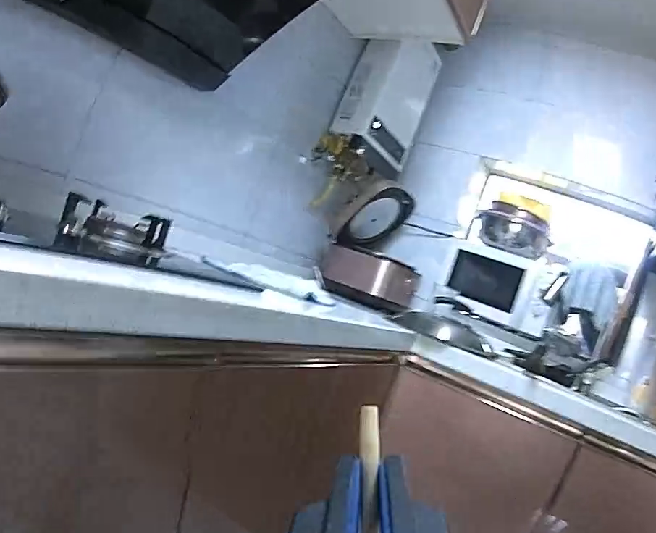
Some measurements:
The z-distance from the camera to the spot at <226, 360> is 50.8 centimeters.
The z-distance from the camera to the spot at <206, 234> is 116.7 centimeters.
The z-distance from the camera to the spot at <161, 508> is 46.5 centimeters.
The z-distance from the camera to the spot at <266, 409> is 60.6 centimeters.
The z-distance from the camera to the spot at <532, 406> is 83.9 centimeters.
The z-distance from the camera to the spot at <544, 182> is 149.1 centimeters.
